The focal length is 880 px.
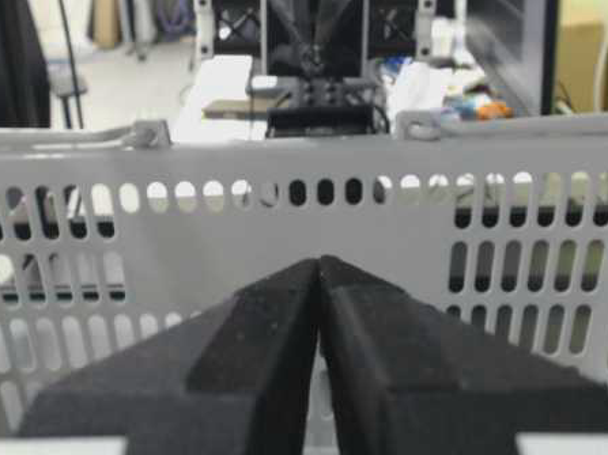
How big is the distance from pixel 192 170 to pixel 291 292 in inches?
12.78

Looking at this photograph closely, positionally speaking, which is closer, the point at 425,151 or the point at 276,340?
the point at 276,340

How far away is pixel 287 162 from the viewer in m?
0.45

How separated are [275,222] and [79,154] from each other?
10.6cm

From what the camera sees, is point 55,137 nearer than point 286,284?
No

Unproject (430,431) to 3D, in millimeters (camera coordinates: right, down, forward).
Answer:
(12, 19, 82)

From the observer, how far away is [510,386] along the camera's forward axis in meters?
0.09

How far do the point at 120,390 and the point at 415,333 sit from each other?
0.04 meters

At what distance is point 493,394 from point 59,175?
0.39 metres

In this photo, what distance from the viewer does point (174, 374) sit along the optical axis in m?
0.09

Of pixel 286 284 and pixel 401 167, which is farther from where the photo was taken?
pixel 401 167

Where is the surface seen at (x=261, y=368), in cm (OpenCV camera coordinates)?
(-0.5, 1.6, 9.9)

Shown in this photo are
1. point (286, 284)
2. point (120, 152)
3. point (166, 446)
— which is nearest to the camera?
point (166, 446)

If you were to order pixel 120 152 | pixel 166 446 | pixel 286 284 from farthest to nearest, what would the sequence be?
pixel 120 152 → pixel 286 284 → pixel 166 446

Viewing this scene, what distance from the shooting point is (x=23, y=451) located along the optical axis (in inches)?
3.15

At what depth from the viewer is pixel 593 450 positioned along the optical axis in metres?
0.08

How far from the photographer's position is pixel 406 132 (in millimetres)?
457

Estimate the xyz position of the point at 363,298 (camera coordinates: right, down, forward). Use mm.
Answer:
(9, 10, 127)

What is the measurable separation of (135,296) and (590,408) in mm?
424

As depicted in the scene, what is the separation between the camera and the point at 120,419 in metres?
0.08

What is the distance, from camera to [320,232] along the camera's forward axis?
47.1cm

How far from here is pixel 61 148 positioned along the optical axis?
44.6 centimetres

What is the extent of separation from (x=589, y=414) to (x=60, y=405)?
0.05 m
